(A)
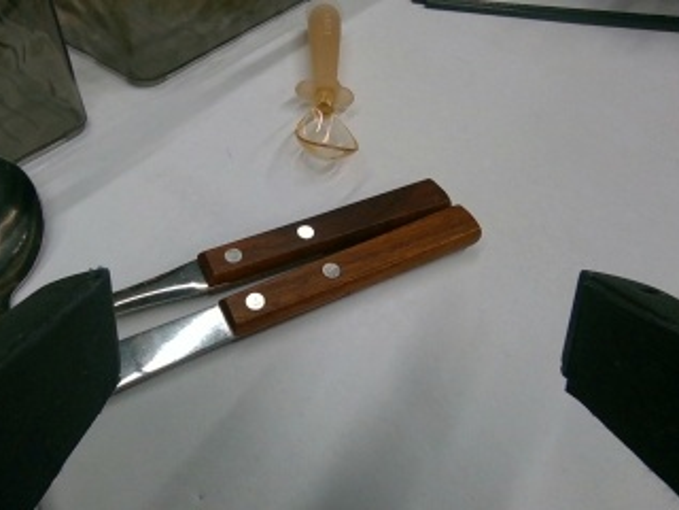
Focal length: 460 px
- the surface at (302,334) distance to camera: 15 centimeters
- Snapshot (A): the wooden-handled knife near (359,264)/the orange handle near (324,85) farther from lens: the orange handle
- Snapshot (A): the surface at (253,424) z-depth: 13 centimeters
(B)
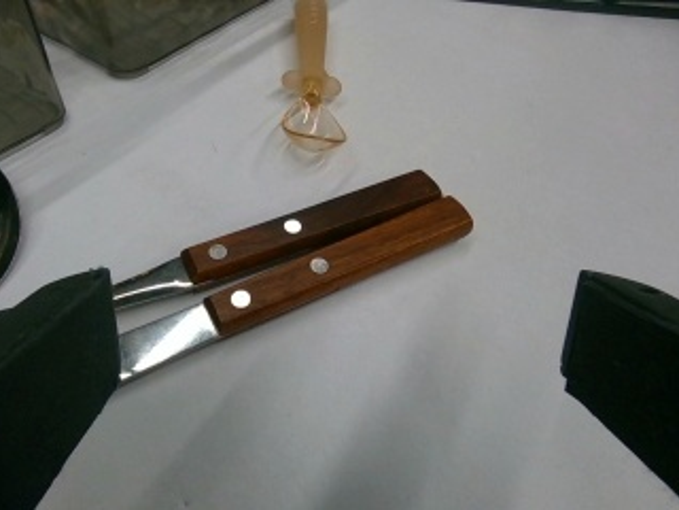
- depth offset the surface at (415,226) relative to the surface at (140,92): -3 centimeters
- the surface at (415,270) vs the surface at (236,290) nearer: the surface at (236,290)
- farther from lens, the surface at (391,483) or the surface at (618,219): the surface at (618,219)
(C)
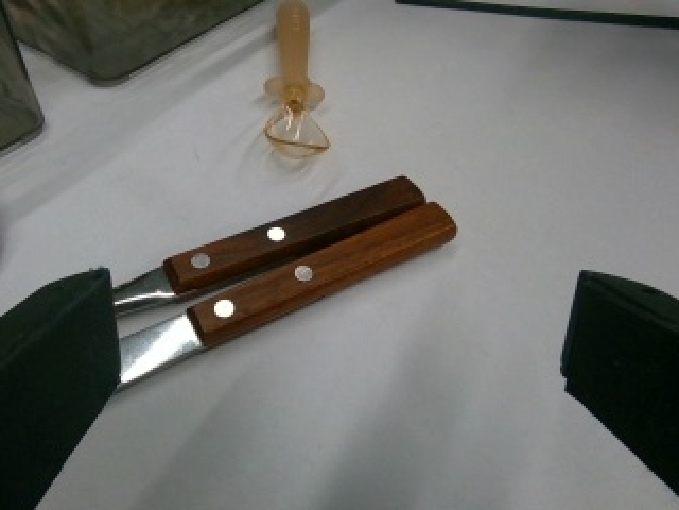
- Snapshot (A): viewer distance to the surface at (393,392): 14 centimeters
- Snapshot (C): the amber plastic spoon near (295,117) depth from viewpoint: 20 centimeters
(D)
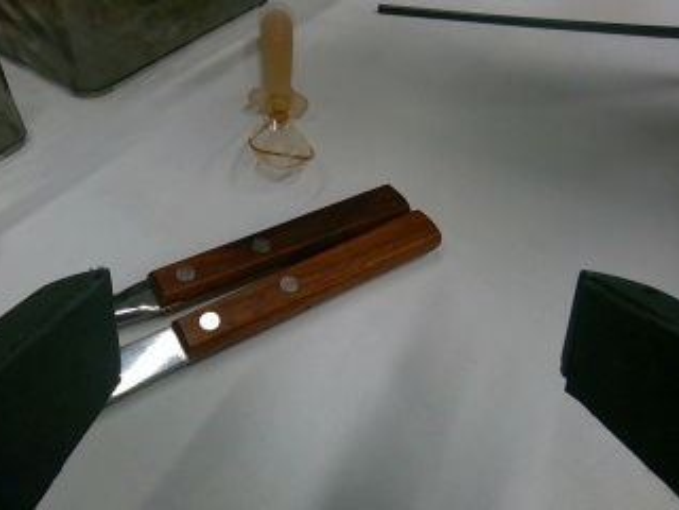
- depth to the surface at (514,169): 22 centimeters
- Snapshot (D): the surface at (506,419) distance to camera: 14 centimeters
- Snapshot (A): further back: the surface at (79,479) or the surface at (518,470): the surface at (518,470)
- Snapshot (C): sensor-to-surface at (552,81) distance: 27 centimeters
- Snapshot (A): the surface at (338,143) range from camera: 21 centimeters
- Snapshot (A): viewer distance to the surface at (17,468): 6 centimeters
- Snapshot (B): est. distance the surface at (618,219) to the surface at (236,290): 16 centimeters
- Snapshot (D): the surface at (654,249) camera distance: 21 centimeters
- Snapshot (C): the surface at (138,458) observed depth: 11 centimeters
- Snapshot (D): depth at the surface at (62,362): 7 centimeters
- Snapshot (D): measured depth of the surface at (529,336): 16 centimeters
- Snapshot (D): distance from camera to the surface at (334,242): 16 centimeters
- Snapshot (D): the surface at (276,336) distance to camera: 14 centimeters
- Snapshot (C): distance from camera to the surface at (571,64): 29 centimeters
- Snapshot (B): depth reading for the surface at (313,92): 21 centimeters
